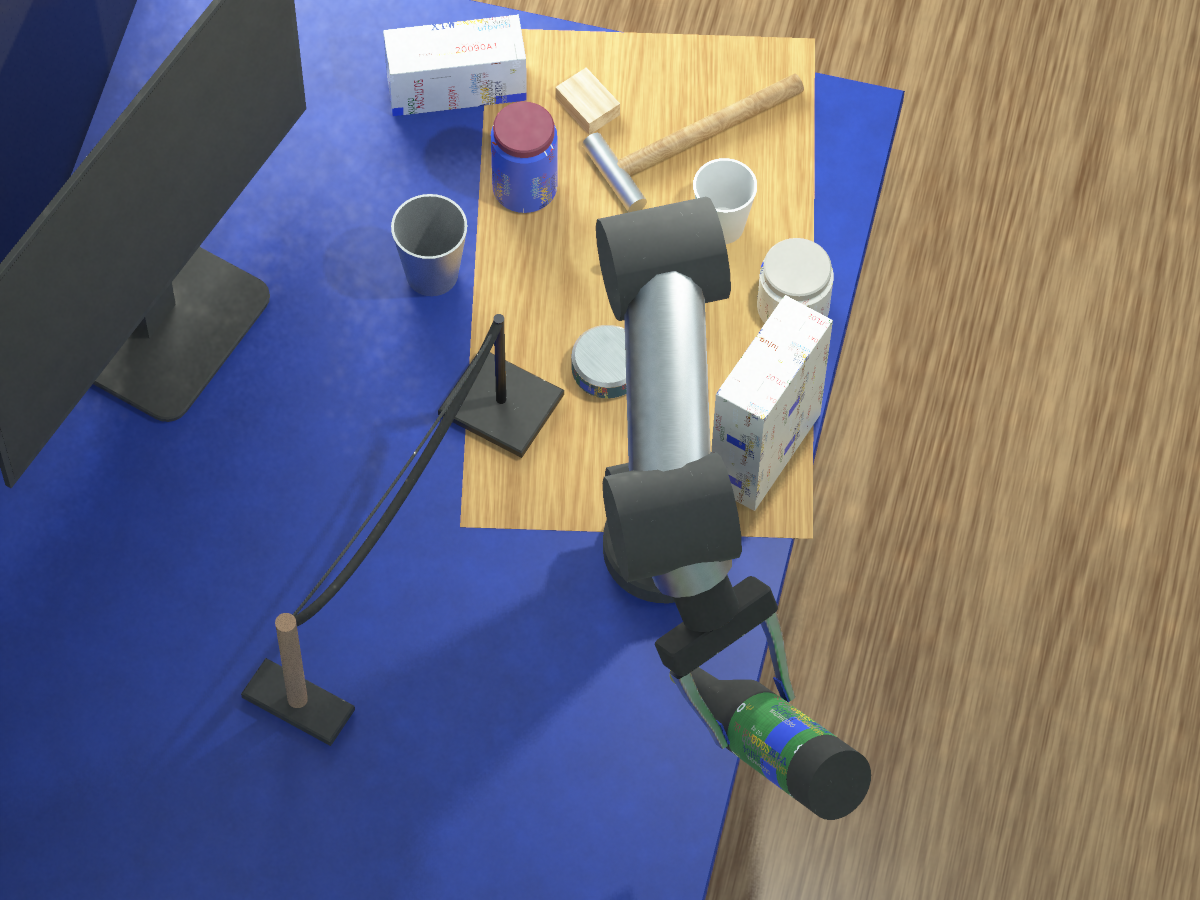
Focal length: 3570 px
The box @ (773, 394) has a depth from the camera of 3.95 metres.
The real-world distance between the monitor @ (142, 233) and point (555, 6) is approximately 1.38 metres.
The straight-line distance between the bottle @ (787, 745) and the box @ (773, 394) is 0.51 metres.
